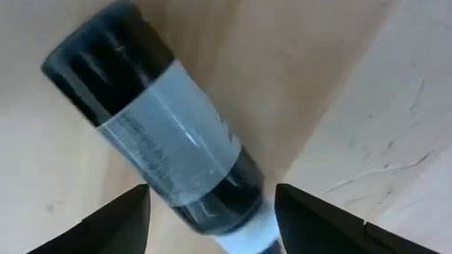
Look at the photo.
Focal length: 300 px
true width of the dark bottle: 3.1 cm
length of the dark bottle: 9.1 cm
